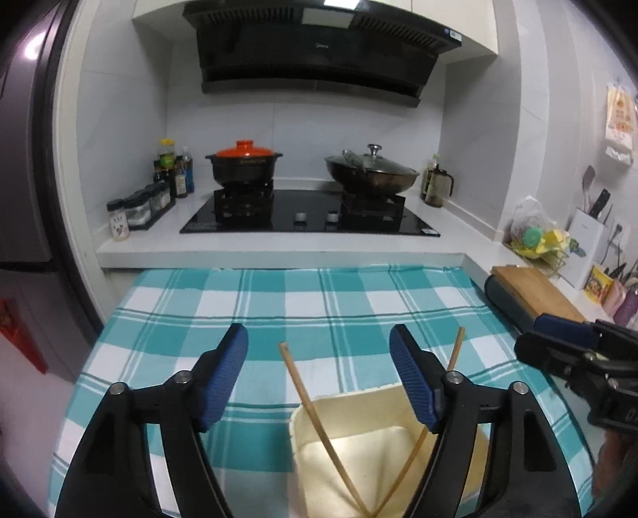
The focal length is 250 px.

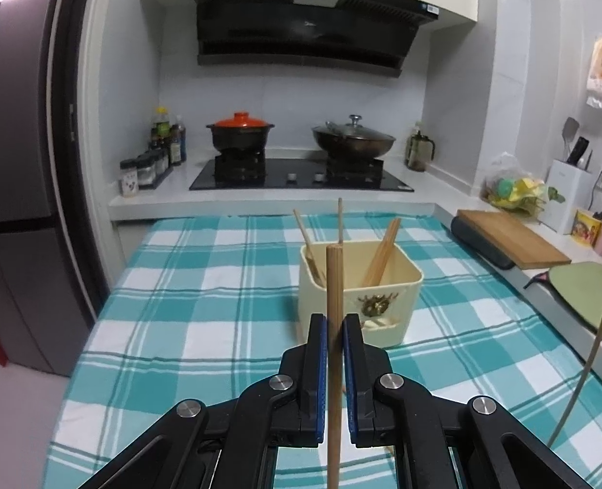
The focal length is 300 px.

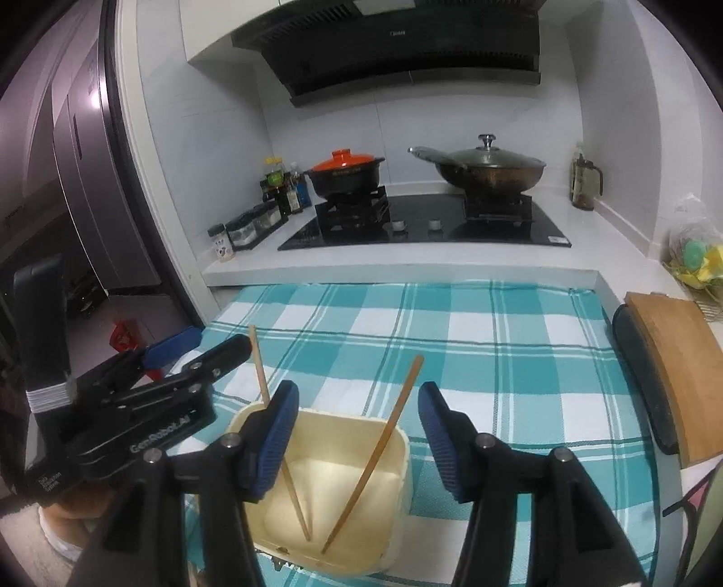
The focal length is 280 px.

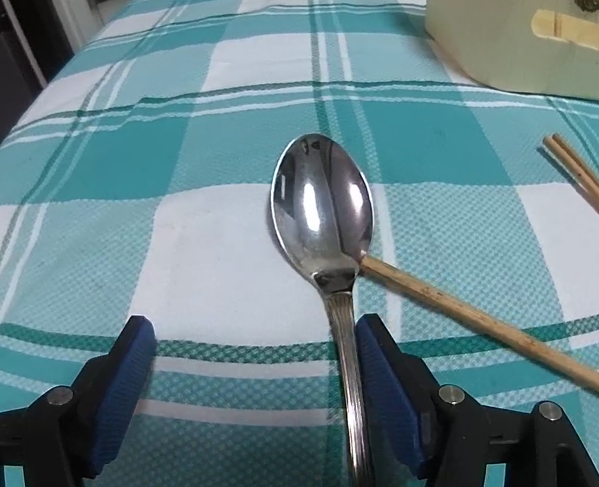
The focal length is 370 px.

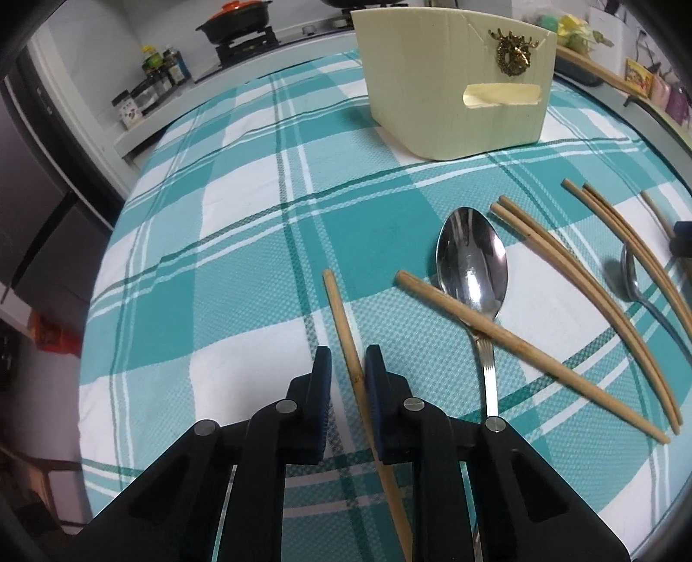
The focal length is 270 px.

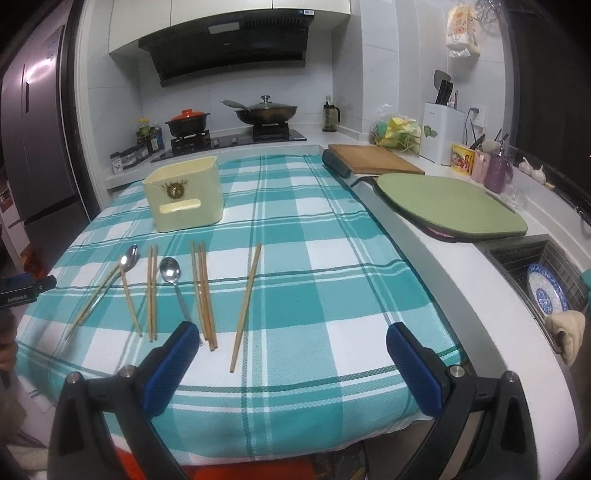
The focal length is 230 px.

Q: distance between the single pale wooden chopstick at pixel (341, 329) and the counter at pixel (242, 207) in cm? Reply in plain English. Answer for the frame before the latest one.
Best guess: 13.6 centimeters.

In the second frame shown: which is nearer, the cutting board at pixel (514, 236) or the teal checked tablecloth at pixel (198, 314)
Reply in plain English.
It's the teal checked tablecloth.

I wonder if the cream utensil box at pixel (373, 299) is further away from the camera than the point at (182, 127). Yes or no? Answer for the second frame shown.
No.

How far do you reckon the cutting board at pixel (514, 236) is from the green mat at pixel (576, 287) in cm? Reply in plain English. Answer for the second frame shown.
Straight line: 23.6 centimeters.

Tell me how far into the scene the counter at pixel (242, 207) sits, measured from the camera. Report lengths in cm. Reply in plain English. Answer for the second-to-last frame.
20.0 centimeters from the camera.

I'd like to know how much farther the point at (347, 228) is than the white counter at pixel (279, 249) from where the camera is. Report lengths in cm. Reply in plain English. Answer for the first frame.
Something like 11.3 centimeters.

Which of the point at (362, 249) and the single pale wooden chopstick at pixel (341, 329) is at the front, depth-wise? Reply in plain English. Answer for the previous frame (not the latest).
The single pale wooden chopstick at pixel (341, 329) is the nearer one.

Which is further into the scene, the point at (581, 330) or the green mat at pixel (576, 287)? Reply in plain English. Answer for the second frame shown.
the green mat at pixel (576, 287)

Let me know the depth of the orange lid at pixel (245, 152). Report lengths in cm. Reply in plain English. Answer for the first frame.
Estimated at 64.9 centimeters.

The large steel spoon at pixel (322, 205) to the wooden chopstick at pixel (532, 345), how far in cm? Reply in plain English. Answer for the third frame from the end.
About 9.8 centimeters apart.

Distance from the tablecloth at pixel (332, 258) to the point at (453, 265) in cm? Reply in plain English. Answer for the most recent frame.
Just about 18.6 centimeters.

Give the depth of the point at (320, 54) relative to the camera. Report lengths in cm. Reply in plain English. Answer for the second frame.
Its depth is about 104.4 centimeters.

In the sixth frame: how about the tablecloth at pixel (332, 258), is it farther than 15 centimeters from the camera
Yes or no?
Yes.

